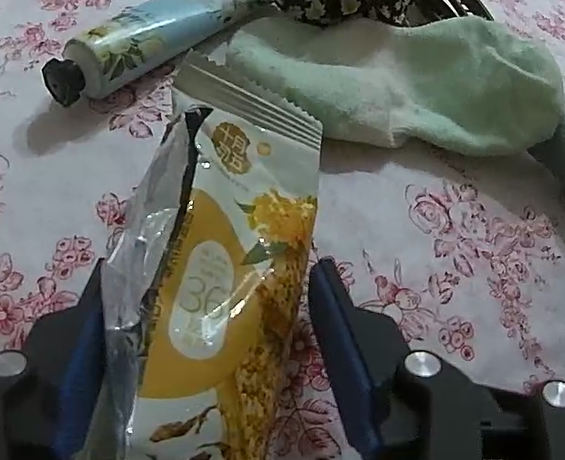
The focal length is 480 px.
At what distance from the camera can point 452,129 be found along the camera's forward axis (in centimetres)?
17.3

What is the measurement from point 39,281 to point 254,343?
62 mm

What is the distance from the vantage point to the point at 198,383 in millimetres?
92

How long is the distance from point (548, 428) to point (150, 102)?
15.2 cm

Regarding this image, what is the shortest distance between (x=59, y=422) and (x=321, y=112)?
12.6 centimetres

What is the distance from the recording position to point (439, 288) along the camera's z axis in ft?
0.475

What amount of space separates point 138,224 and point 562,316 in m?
0.144

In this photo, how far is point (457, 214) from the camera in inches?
6.39

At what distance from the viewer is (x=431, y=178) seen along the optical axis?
0.554 feet

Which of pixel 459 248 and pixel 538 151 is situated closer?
pixel 459 248

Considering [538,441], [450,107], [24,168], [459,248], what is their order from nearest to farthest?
[538,441]
[24,168]
[459,248]
[450,107]

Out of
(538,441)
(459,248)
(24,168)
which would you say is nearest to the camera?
(538,441)

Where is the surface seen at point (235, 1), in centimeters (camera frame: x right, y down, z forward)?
(-1.8, -9.5, 18.4)

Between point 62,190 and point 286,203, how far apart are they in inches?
2.66

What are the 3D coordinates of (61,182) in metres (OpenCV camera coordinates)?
(-0.067, -0.014, 0.135)

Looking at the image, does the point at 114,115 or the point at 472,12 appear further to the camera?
the point at 472,12

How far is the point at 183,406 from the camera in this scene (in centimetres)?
8.8

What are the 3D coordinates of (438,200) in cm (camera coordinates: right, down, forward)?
(5.6, -0.9, 16.4)

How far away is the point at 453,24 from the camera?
17.2 centimetres

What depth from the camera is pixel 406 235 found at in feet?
0.502

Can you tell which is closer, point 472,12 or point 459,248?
point 459,248

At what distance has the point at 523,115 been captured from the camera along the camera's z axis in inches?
6.67

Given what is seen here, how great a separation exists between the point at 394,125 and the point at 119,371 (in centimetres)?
12.4
